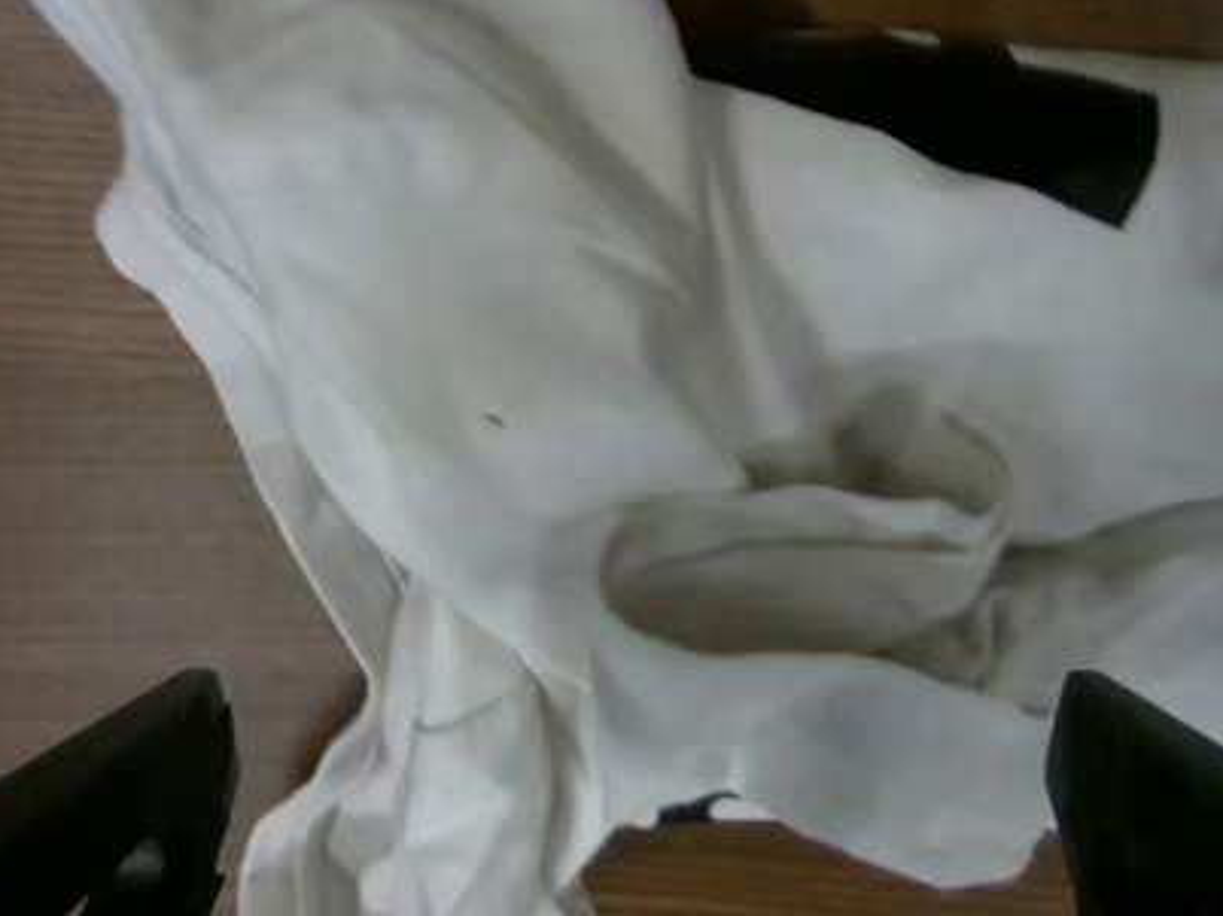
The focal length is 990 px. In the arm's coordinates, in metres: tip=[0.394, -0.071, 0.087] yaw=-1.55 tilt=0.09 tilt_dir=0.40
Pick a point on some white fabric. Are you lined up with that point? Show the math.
White fabric: at (725, 409)
Where the gripper would land: (651, 547)
Offset right in the picture ≈ 0.009 m
Offset up in the picture ≈ 0.018 m
Picture right, in the arm's axes = (cos(yaw), sin(yaw)) = (cos(-1.55), sin(-1.55)) = (0.021, -1.000)
Picture up, in the arm's axes = (-sin(yaw), cos(yaw)) = (1.000, 0.021)
Move = offset right × picture right + offset up × picture up = 0.009 × (0.021, -1.000) + 0.018 × (1.000, 0.021) = (0.018, -0.009) m
New position = tip + move = (0.394, -0.071) + (0.018, -0.009) = (0.412, -0.080) m
Length of the move = √(0.018² + (-0.009)²) = 0.02012 m
Lined up (within 0.02 m)? 0.02012 ≥ 0.02, so no
